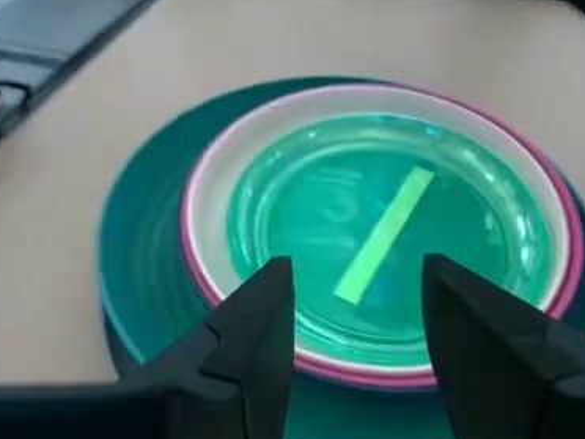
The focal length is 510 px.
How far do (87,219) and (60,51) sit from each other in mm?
216

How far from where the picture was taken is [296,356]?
0.192 metres

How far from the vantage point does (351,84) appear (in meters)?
0.330

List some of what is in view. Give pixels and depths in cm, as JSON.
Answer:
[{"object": "magenta plate", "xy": [555, 195], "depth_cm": 24.9}, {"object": "green plate", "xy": [375, 241], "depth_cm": 25.2}]

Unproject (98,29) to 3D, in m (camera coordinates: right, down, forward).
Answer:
(-0.180, -0.177, 0.470)

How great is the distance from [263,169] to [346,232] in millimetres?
58

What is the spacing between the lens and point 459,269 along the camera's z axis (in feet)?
0.316

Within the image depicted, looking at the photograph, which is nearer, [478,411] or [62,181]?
[478,411]

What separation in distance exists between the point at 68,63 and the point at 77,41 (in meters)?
0.042

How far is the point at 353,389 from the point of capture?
19.5 centimetres

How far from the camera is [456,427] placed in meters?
0.087

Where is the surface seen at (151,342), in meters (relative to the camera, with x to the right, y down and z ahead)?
(-0.057, 0.049, 0.208)

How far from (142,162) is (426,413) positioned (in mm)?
191

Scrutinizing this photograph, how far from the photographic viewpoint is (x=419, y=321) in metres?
0.220

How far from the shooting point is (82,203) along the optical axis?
0.307 metres

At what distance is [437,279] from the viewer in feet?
0.300

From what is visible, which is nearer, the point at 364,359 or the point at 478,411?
the point at 478,411

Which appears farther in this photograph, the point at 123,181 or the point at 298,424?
the point at 123,181
